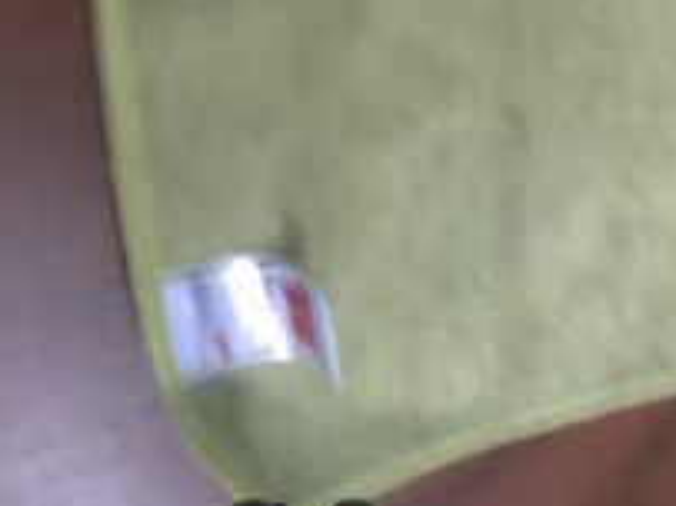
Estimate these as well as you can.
(1) Would you say pixel column 634, row 311 is behind pixel column 391, row 141, depth-wise, from the camera's view?
Solution: Yes.
(2) What is the Euclidean distance between pixel column 344, row 381 and pixel column 627, row 248, in inches?
Solution: 2.9
(3) What is the true 3D distance from pixel column 391, row 141 to pixel column 504, row 251, in inches?
Solution: 1.6
